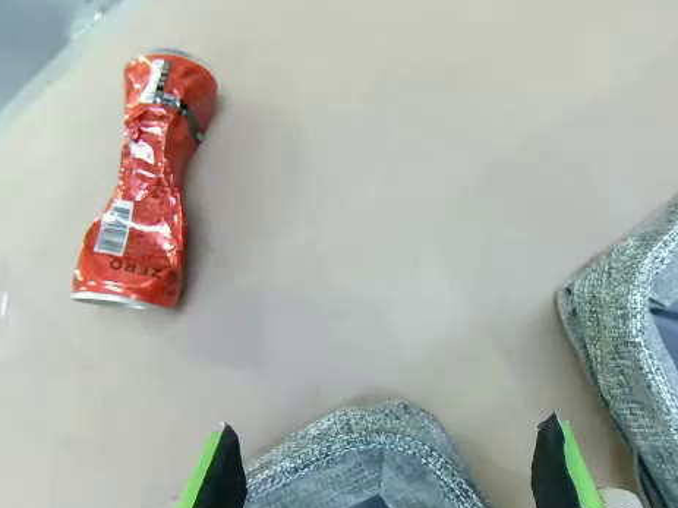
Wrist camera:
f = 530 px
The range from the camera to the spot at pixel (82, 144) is 295 mm.
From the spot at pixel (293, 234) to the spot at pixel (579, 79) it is 166 mm.
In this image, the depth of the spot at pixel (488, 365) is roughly 227 mm.
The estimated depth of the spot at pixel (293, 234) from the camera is 257 mm.
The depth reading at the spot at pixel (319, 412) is 238 mm.
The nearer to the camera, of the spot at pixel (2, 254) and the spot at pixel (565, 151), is the spot at pixel (565, 151).
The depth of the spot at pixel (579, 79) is 244 mm.
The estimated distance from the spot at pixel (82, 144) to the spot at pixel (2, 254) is 89 mm.
